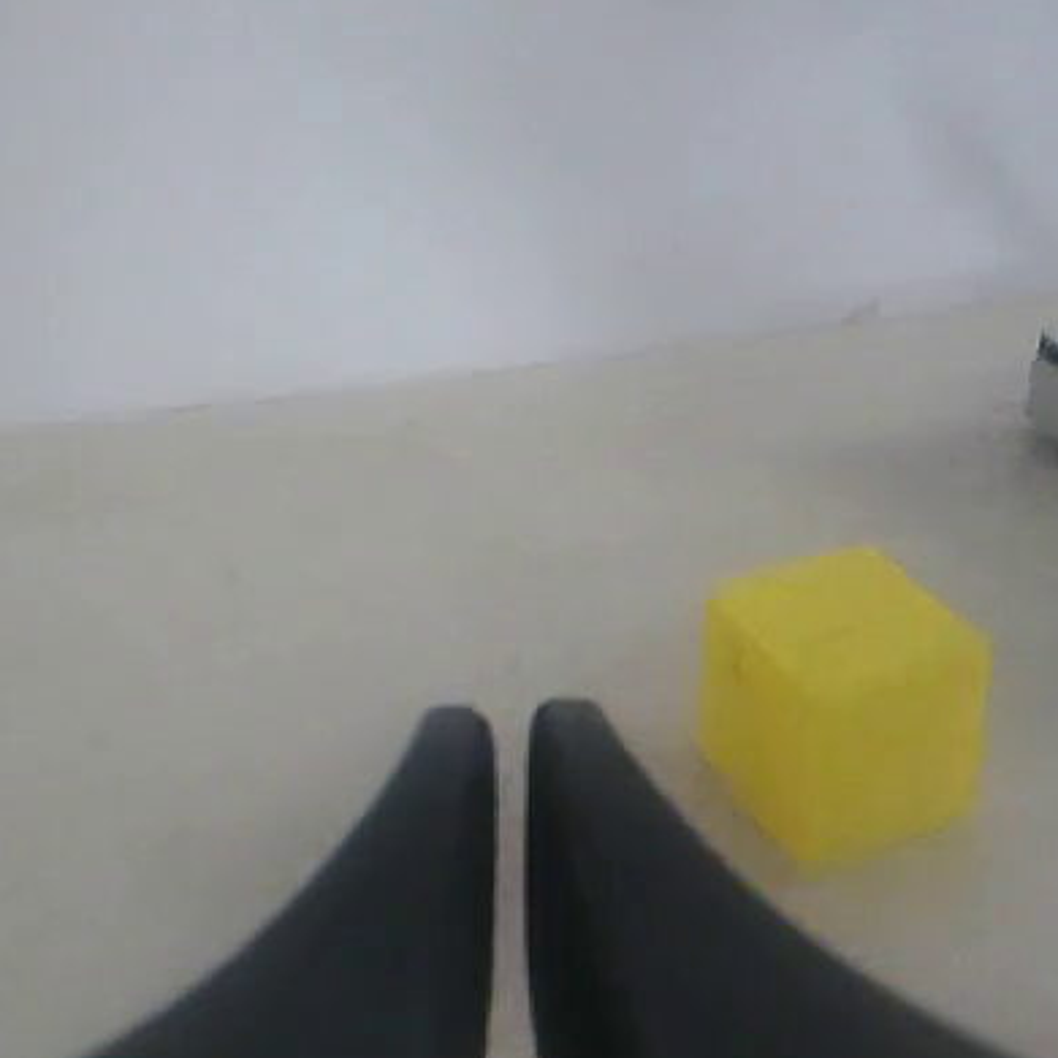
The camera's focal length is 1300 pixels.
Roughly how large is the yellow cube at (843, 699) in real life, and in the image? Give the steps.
Physical span ≈ 9.8 cm
Endpoints: (832, 860), (855, 549)
Span in the image = √((855 - 832)² + (860 - 549)²) = 312 px
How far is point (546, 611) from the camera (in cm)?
49.8
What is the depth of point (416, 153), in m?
0.634
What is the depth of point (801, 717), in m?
0.368
